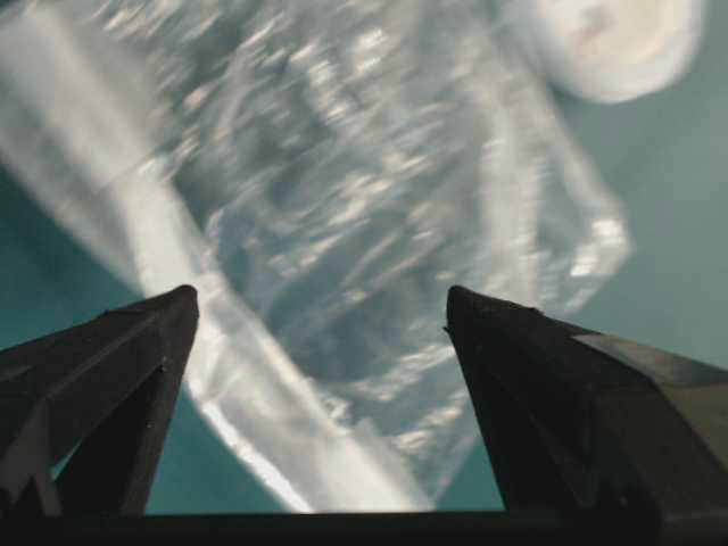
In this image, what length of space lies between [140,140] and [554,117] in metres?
0.227

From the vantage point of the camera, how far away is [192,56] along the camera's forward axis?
0.263 metres

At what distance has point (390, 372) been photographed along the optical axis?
1.006 ft

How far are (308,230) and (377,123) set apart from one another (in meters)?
0.060

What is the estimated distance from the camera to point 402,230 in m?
0.316

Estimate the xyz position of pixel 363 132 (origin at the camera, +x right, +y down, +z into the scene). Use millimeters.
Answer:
(5, -58, 307)

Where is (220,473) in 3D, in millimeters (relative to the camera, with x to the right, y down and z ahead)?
(-47, 74, 260)

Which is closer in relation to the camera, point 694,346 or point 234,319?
point 234,319

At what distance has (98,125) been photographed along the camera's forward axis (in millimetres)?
241

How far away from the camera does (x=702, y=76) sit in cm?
47.4

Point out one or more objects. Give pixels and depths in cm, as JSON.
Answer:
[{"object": "reel", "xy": [613, 40], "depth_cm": 40.6}, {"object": "bag", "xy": [341, 217], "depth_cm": 29.8}]

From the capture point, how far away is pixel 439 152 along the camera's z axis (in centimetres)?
33.2

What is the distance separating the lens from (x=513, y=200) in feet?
1.175

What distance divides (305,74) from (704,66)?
318 mm

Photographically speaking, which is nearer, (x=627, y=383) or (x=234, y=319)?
(x=627, y=383)

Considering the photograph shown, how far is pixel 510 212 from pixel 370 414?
0.415ft

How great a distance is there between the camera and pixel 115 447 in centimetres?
12.6

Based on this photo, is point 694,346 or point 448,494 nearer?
point 448,494
